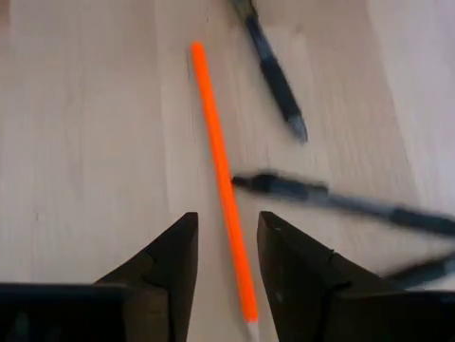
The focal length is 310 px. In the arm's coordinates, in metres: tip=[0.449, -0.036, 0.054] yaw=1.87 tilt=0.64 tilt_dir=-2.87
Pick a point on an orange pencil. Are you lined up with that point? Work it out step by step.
Orange pencil: pixel (200, 63)
Going straight down, the gripper lands at: (217, 241)
Offset right in the image ≈ -0.009 m
Offset up in the image ≈ 0.104 m
Image right, in the arm's axes = (cos(yaw), sin(yaw)) = (cos(1.87), sin(1.87)) = (-0.295, 0.956)
Image up, in the arm's axes = (-sin(yaw), cos(yaw)) = (-0.956, -0.295)
Move = offset right × image right + offset up × image up = -0.009 × (-0.295, 0.956) + 0.104 × (-0.956, -0.295) = (-0.097, -0.039) m
Goal = tip + move = (0.449, -0.036) + (-0.097, -0.039) = (0.352, -0.075) m
Distance to move = √((-0.097)² + (-0.039)²) = 0.105 m
Lined up (within 0.02 m)? 0.105 ≥ 0.02, so no
